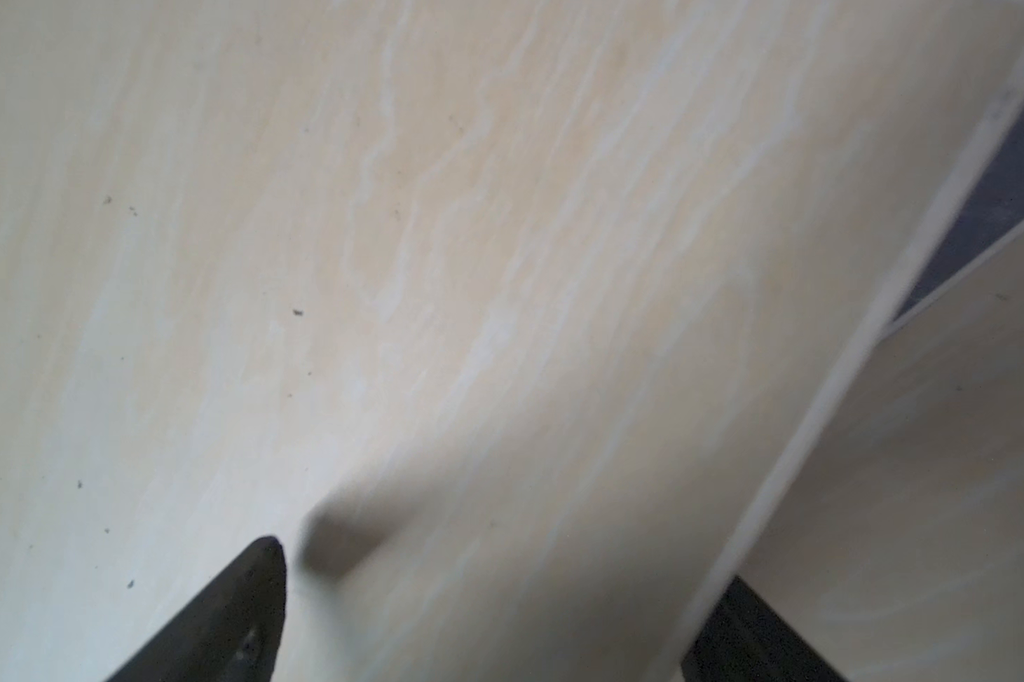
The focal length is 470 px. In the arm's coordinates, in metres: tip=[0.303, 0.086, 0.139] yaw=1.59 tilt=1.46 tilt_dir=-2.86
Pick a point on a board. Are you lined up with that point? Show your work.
Board: pixel (399, 225)
Spot straight below the gripper: (481, 573)
Offset right in the picture ≈ 0.037 m (as if seen from straight overhead; perspective puts the point's pixel left of the landing spot)
Offset up in the picture ≈ 0.045 m
Picture right, in the arm's axes = (cos(yaw), sin(yaw)) = (cos(1.59), sin(1.59)) = (-0.019, 1.000)
Picture up, in the arm's axes = (-sin(yaw), cos(yaw)) = (-1.000, -0.019)
Move = offset right * picture right + offset up * picture up = 0.037 * (-0.019, 1.000) + 0.045 * (-1.000, -0.019) = (-0.046, 0.036) m
Target = tip + move = (0.303, 0.086) + (-0.046, 0.036) = (0.257, 0.122) m
Distance to move = sqrt((-0.046)^2 + 0.036^2) = 0.058 m
Lined up (within 0.02 m)? 0.058 >= 0.02, so no
